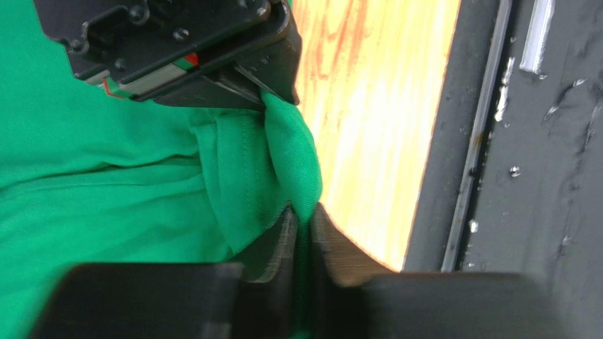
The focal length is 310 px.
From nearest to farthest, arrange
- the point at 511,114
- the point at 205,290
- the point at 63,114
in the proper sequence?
the point at 205,290
the point at 63,114
the point at 511,114

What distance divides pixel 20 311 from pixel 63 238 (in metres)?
0.047

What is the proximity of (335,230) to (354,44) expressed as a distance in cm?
12.6

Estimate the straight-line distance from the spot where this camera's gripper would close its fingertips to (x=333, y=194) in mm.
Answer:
43

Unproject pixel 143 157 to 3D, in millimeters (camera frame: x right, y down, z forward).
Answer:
(-90, -8, 169)

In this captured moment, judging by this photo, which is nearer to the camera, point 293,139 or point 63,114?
point 293,139

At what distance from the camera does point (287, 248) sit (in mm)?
90

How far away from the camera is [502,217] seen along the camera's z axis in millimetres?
196

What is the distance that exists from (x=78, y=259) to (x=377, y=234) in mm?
173

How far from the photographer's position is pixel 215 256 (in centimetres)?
17.1

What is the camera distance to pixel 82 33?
0.086 m

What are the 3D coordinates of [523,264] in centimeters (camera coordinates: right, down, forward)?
(14.1, 6.0, 19.7)

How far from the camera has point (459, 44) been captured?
0.670 ft

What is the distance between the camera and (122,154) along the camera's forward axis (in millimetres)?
168

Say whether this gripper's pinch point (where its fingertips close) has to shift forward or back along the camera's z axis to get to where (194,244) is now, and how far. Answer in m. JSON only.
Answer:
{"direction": "forward", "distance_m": 0.023}

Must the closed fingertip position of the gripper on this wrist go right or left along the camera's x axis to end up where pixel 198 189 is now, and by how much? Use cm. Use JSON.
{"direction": "left", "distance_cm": 6.0}

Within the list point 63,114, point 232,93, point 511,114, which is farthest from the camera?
point 511,114

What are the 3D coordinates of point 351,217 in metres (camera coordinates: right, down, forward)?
(0.028, 0.028, 0.189)

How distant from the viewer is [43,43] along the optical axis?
0.165m

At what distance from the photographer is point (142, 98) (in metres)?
0.103

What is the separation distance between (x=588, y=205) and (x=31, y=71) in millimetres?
344

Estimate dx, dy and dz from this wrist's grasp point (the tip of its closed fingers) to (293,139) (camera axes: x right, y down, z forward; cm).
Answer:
(-0.5, -3.4, -0.8)

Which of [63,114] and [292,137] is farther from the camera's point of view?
[63,114]

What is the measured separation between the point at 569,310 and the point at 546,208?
0.069 m

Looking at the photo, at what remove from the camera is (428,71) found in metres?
0.189

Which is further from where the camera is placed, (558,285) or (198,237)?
(558,285)

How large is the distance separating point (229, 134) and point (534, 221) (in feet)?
0.650
